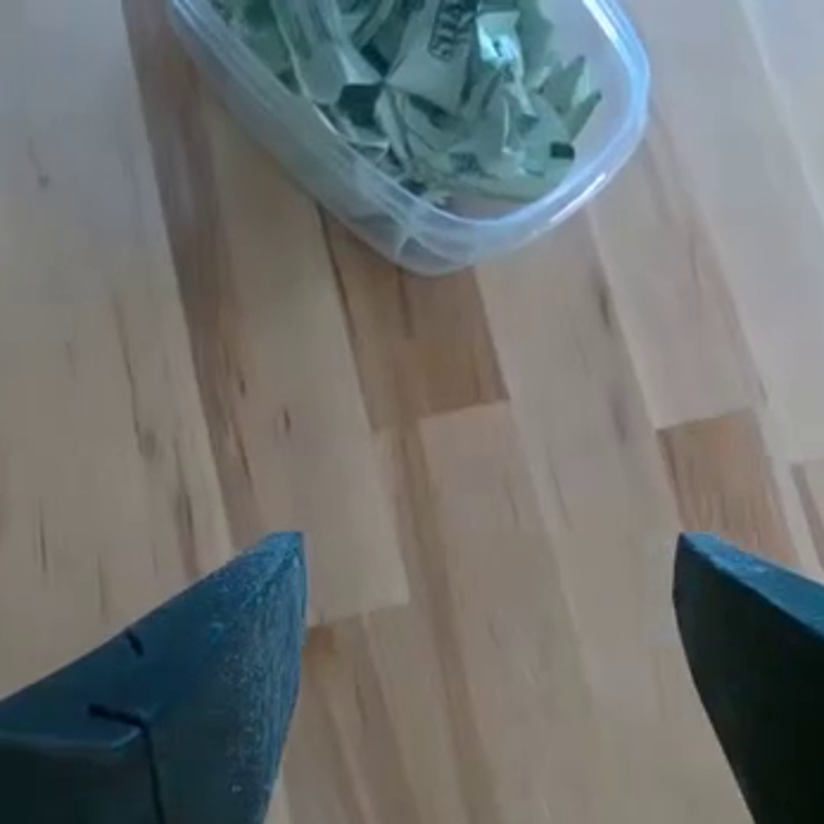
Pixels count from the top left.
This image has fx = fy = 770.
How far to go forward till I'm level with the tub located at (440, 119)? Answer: 11.8 cm
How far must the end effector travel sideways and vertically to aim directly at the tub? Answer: left by 0.6 cm, up by 6.1 cm
